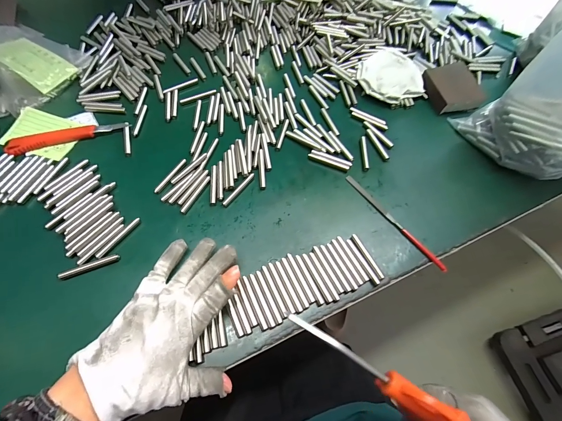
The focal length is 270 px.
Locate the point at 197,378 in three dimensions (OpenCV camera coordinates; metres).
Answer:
(-0.070, 0.141, 0.227)

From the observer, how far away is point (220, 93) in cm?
42.9

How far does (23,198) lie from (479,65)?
73.9 cm

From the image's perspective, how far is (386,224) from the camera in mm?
333

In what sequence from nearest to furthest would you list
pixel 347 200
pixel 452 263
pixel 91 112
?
pixel 347 200 < pixel 91 112 < pixel 452 263

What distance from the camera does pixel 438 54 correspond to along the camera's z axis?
0.50 metres

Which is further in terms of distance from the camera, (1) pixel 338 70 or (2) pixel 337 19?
(2) pixel 337 19

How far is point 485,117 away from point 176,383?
19.51 inches

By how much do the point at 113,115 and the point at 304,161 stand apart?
28.9cm

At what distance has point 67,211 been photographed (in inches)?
12.30

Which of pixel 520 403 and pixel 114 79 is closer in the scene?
pixel 114 79

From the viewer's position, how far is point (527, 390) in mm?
858

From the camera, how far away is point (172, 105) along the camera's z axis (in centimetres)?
41.2

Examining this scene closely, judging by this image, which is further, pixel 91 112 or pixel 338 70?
pixel 338 70

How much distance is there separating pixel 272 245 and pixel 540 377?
1156 millimetres

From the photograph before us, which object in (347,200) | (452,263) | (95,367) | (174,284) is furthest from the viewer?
(452,263)

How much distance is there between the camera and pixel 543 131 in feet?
1.04

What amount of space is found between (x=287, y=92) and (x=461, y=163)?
11.44 inches

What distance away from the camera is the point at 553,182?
382mm

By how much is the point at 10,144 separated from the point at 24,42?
0.596ft

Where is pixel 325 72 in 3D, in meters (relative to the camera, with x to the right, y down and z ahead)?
(0.078, -0.239, 0.467)

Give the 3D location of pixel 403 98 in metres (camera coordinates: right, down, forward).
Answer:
(0.197, -0.181, 0.436)

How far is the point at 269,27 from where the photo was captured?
519 millimetres
